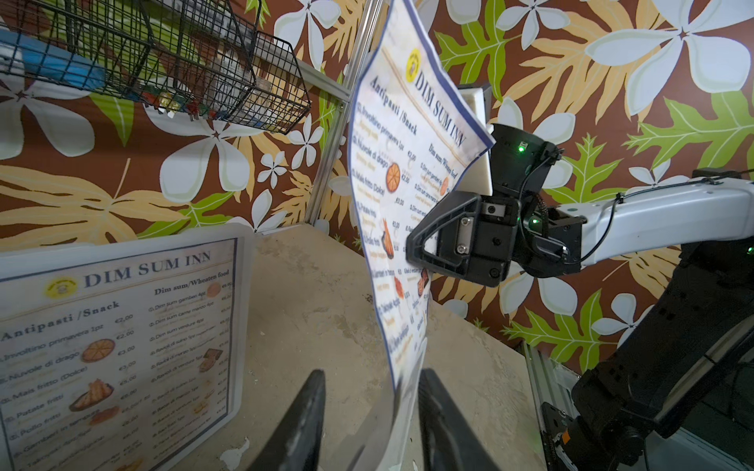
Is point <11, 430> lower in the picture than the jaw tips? Yes.
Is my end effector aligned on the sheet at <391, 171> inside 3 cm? No.
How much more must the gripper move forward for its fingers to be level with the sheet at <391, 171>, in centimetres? 7 cm.
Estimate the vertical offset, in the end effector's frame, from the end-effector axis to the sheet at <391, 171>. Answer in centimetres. Up 5 cm.
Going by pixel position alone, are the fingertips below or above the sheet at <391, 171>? Below.
